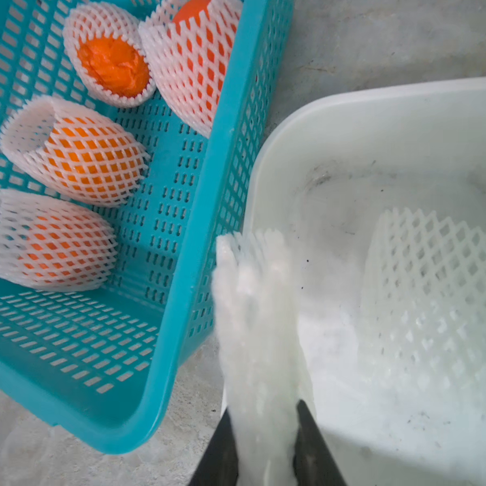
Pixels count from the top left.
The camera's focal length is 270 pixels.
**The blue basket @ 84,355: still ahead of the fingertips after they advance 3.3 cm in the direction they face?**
Yes.

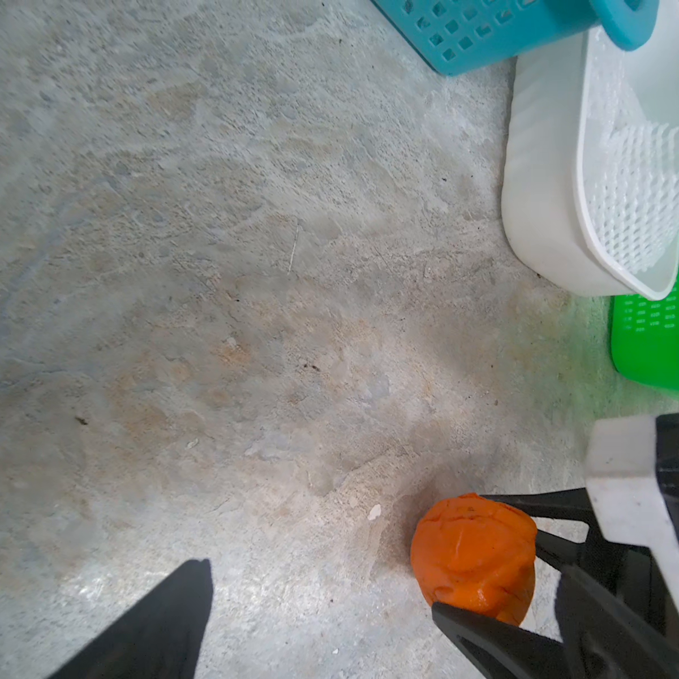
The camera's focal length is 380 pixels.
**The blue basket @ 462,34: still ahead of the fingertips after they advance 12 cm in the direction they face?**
Yes.

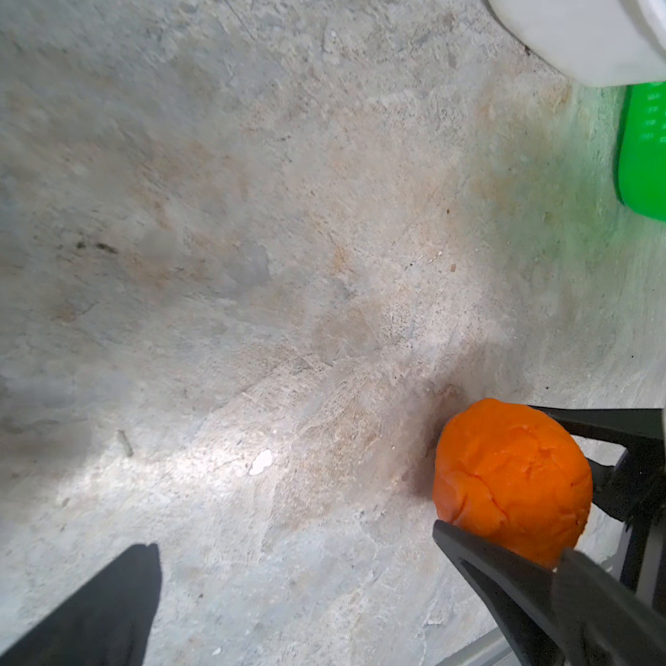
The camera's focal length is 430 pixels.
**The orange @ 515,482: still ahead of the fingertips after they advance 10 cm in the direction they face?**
No.

